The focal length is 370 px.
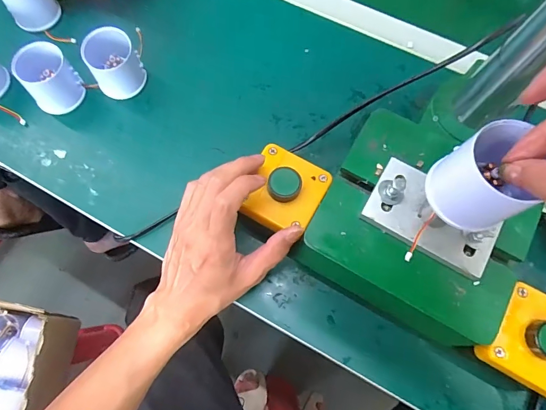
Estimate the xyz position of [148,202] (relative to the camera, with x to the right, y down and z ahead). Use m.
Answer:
(-0.130, -0.002, 0.374)

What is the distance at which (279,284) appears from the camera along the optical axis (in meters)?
0.350

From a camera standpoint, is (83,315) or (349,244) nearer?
(349,244)

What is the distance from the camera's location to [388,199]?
311 millimetres

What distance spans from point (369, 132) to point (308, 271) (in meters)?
0.142

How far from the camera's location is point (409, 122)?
35.0 cm

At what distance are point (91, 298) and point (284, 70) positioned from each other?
3.330 feet

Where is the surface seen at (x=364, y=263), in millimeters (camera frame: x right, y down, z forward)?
(74, 48, 306)

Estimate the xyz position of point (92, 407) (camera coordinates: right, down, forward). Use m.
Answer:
(-0.141, 0.157, 0.275)

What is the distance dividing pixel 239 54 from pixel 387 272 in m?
0.298

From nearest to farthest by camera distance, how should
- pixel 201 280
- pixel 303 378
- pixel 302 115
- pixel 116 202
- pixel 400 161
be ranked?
pixel 201 280, pixel 400 161, pixel 116 202, pixel 302 115, pixel 303 378

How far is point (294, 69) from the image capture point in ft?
1.418

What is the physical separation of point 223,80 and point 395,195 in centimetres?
23.4

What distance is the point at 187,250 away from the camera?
0.291 m

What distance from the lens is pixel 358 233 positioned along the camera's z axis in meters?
0.311

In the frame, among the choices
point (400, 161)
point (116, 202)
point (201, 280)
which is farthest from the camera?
point (116, 202)

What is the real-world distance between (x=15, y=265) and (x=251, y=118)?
36.10 inches

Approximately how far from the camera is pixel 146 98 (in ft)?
1.307

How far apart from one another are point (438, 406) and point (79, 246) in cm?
93.3

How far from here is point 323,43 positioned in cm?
44.1

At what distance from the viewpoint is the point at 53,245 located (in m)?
0.960

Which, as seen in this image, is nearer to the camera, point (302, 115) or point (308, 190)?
point (308, 190)

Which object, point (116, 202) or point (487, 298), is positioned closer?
point (487, 298)
